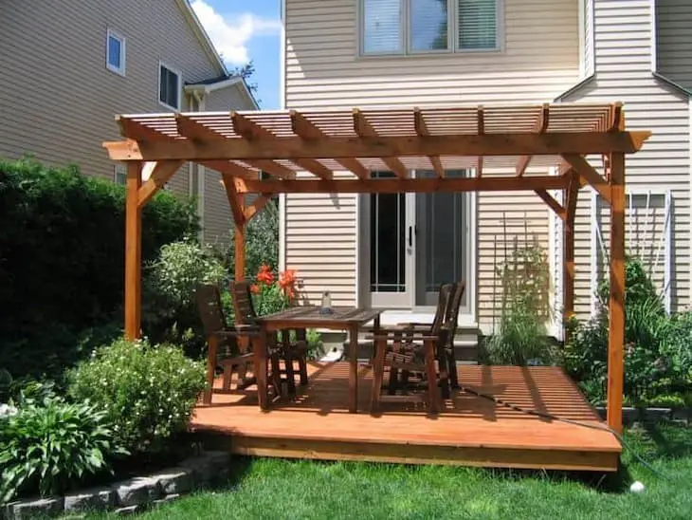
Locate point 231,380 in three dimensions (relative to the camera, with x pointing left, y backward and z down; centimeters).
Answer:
(113, -712, 119)

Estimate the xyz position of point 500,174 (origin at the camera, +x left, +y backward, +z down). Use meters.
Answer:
(-2.01, -9.34, -1.12)

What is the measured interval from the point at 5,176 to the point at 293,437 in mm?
3835

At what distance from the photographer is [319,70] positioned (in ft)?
32.5

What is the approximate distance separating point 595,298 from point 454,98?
3202 mm

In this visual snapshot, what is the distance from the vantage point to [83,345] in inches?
274

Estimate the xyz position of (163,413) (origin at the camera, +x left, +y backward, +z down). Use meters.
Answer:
(1.18, -4.63, 0.99)

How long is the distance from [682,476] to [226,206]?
14.3 m

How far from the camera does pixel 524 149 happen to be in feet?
17.9

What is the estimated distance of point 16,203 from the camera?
22.3 feet

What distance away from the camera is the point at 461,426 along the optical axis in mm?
5297

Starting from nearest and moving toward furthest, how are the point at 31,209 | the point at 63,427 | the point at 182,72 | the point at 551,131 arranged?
the point at 63,427 → the point at 551,131 → the point at 31,209 → the point at 182,72

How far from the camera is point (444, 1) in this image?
9852 millimetres

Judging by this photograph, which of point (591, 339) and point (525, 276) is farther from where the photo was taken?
point (525, 276)

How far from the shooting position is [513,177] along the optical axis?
7.94m

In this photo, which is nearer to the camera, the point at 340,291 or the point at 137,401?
the point at 137,401

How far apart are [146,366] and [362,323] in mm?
1859

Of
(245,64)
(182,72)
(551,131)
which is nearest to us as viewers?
(551,131)

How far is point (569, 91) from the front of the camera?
344 inches

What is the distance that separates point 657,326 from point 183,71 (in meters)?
12.3

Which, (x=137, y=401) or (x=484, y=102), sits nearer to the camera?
(x=137, y=401)

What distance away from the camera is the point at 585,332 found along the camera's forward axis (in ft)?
25.3

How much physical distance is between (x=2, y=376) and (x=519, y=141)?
4535 millimetres
